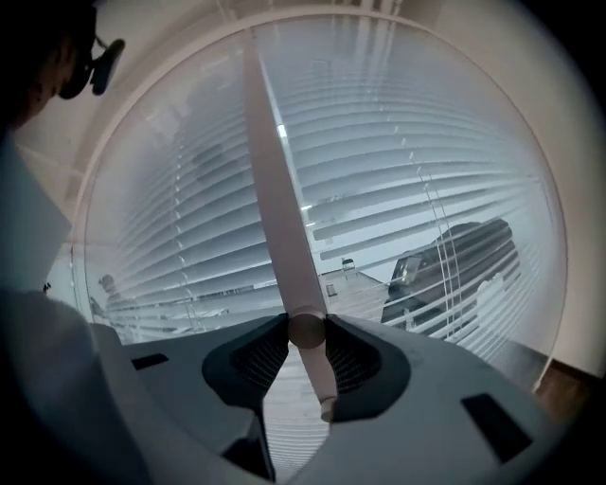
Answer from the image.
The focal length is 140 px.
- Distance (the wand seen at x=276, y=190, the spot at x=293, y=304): 10 cm
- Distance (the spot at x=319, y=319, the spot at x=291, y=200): 10 cm
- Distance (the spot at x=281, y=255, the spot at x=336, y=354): 9 cm
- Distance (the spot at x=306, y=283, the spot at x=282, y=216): 6 cm
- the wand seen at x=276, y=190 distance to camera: 13 cm
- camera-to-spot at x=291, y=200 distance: 13 cm
